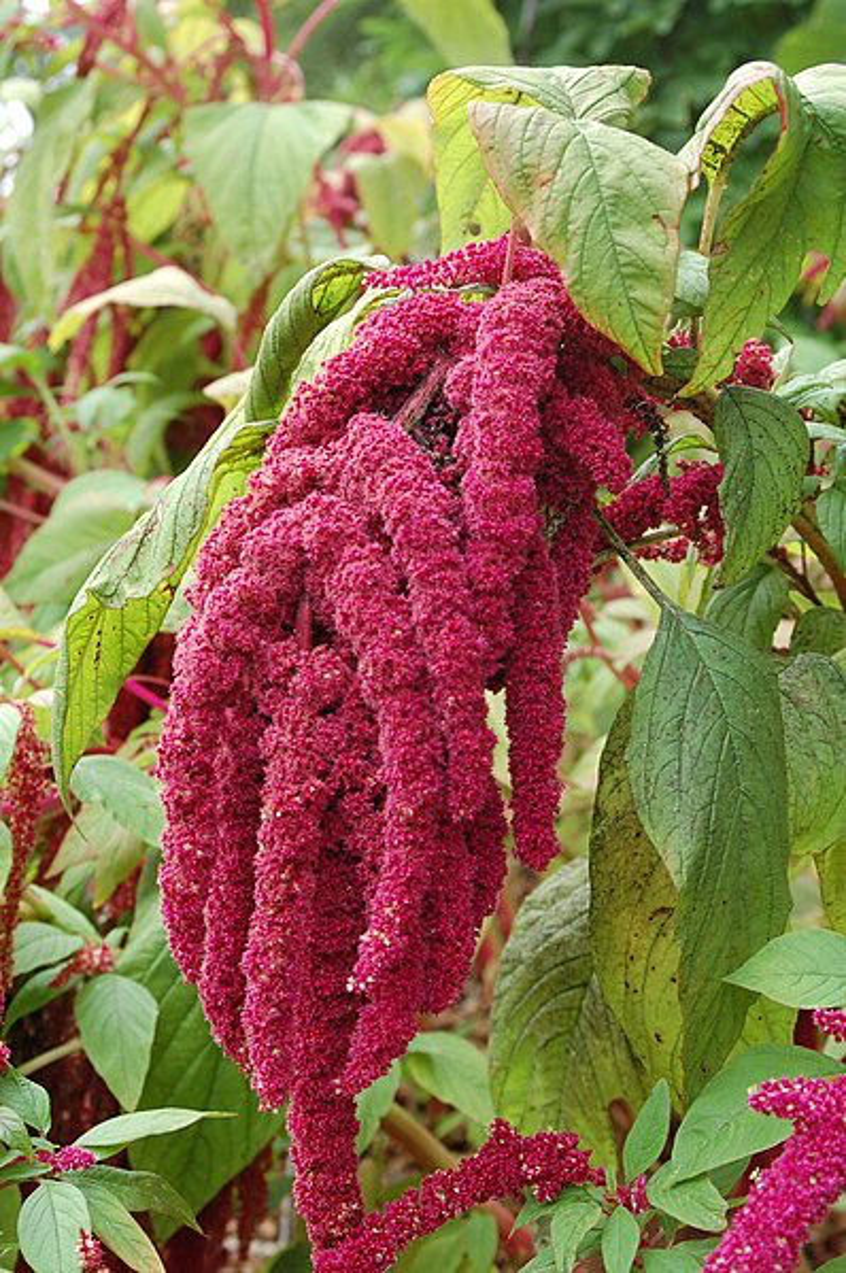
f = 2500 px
Determine the physical width of the plant stem at pixel (x=634, y=564). Approximately 0.4 centimeters.
Can you tell how far the green leaf at pixel (x=177, y=525) is from the camera? Close to 81.8 centimeters.
Which sits in front relative to the camera, the fuzzy flower tassel at pixel (x=392, y=698) or the plant stem at pixel (x=634, y=564)? The fuzzy flower tassel is closest.
how long is the green leaf at pixel (x=177, y=525) actually, not in the image Roughly 19.9 centimeters at its longest.
